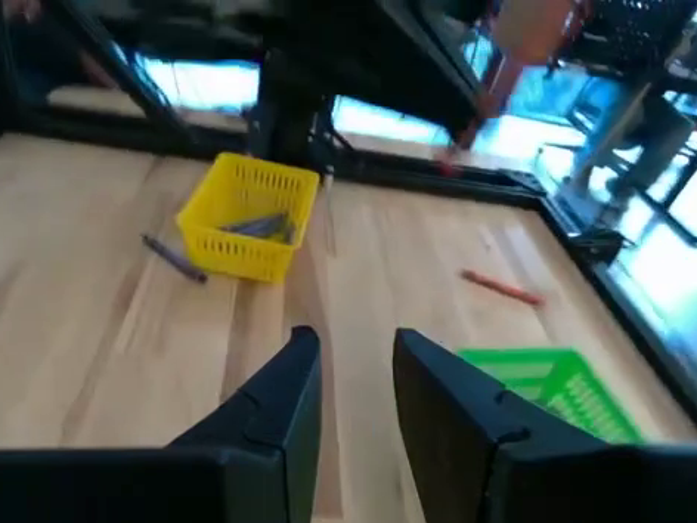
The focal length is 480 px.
Figure out the distance from the fingertips to the green basket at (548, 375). In cm, please. Round it. Use a full sentence.
The Euclidean distance from the gripper fingertips to the green basket is 33 centimetres.
